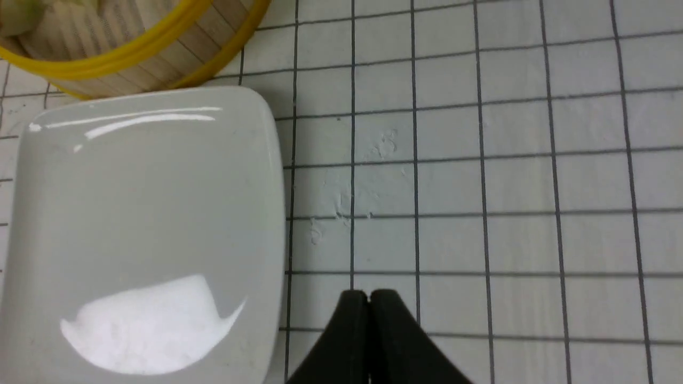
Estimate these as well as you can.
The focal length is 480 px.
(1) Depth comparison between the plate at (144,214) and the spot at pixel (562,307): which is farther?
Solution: The plate at (144,214).
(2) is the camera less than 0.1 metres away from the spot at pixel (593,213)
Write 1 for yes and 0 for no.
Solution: 0
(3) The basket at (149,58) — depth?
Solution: 0.358 metres.
